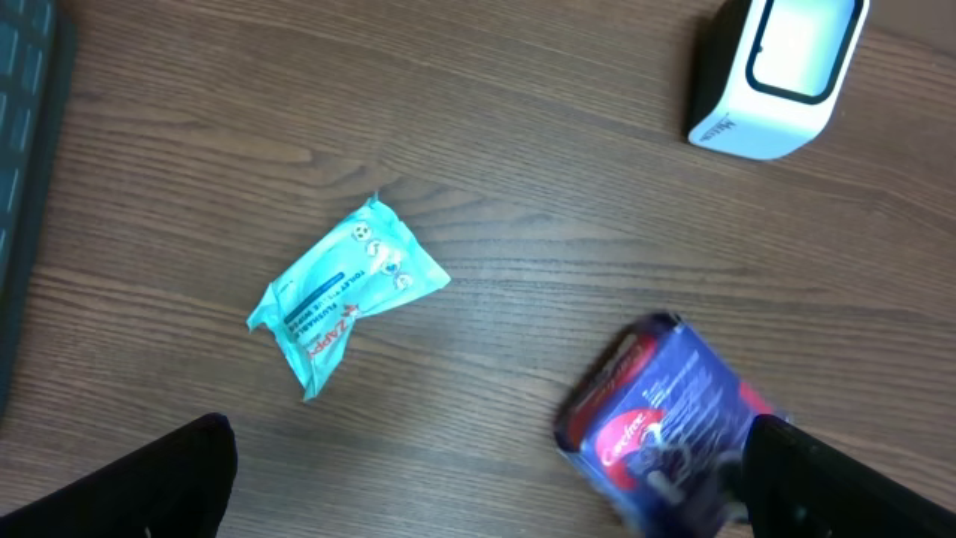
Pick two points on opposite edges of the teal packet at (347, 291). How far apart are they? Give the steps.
Real size ≈ 11.8 cm
Edges: (281, 349), (413, 236)
Size in pixels = √((413 − 281)² + (349 − 236)²) = 174 px
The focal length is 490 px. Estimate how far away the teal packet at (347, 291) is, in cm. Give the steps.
Depth = focal length × real size / size in pixels = 490 × 11.8 / 174 = 33.2 cm
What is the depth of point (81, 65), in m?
0.34
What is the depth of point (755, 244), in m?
0.41
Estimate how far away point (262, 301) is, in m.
0.33
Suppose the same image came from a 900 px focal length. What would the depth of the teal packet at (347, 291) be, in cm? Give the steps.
Depth = focal length × real size / size in pixels = 900 × 11.8 / 174 = 61.0 cm
